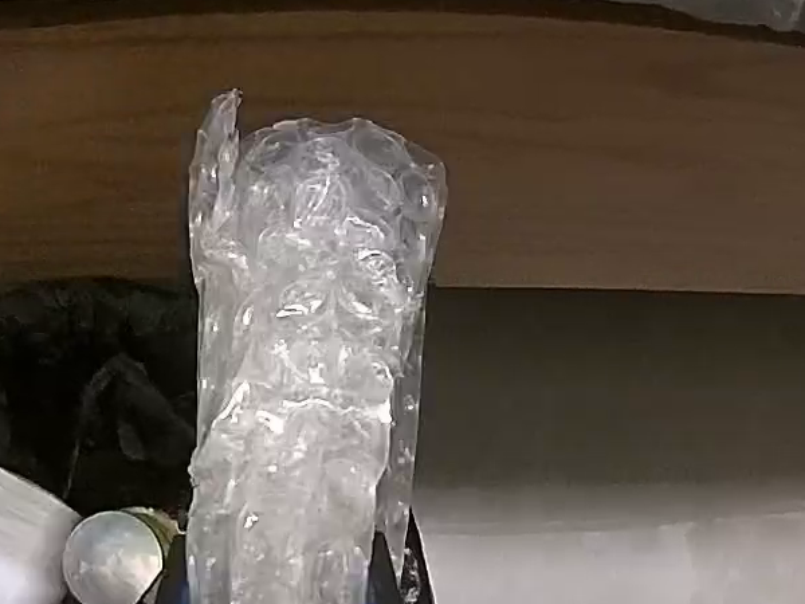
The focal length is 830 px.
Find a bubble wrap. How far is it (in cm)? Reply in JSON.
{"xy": [313, 227], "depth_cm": 14.2}
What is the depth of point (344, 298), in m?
0.137
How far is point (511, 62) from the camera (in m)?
0.206
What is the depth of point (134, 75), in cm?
21.3
